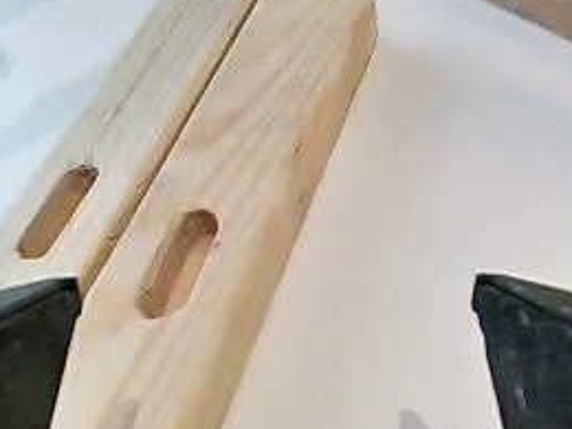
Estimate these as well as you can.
Along the camera's viewing axis, the spot at (163, 36) is 0.210 m out.
From the viewpoint of this photo, the spot at (47, 102) is 0.238 m away.
In camera coordinates, the spot at (18, 408) has a depth of 0.081 m.
Of the spot at (416, 29) and the spot at (388, 421), the camera is closer to the spot at (388, 421).
In camera coordinates, the spot at (392, 78) has a depth of 0.210 m.
The spot at (359, 23) appears at a camera distance of 0.200 m.
The spot at (359, 23) and the spot at (18, 408) sit about 0.153 m from each other.
